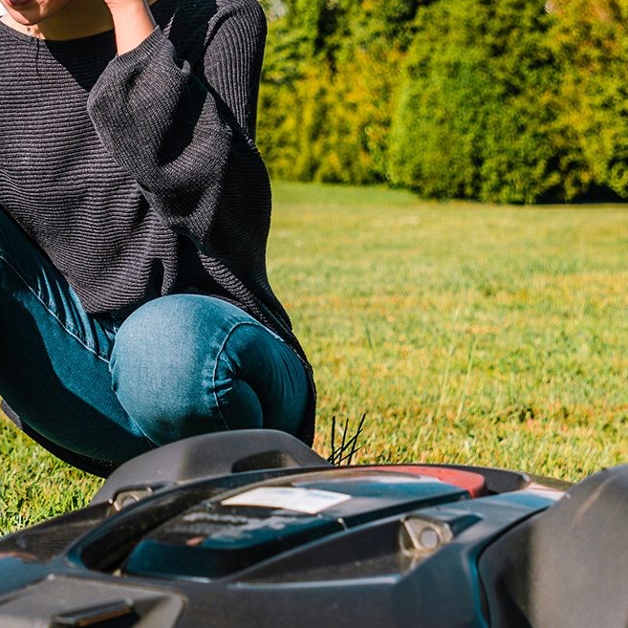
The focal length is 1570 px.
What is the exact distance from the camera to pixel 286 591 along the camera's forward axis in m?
1.44

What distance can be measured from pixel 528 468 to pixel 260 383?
1.29 metres

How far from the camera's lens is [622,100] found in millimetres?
20450

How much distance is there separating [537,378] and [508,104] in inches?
656

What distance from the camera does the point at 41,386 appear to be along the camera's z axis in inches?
101

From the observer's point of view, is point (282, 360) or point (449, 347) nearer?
point (282, 360)

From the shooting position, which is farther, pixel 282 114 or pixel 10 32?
pixel 282 114

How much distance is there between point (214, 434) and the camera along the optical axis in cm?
197

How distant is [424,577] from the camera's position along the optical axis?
58.5 inches

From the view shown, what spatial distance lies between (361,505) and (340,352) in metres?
4.07

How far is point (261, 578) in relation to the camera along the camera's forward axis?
148cm

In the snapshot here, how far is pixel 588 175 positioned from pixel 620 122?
127cm

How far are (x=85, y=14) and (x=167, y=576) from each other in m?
1.27

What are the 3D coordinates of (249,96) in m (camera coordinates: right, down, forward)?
(-0.10, -0.34, 2.45)

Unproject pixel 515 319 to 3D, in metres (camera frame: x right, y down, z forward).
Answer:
(0.85, 0.02, 6.75)

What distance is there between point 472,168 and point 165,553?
20.3 metres

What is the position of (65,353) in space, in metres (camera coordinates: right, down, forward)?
(-0.40, 0.06, 2.54)

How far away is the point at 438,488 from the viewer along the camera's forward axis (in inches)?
69.6

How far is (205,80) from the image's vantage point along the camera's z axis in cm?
242

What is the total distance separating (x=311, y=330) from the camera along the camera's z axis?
6411 mm

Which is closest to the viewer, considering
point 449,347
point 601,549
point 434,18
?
point 601,549

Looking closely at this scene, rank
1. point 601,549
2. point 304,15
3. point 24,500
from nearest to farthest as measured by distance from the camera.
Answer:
point 601,549 < point 24,500 < point 304,15
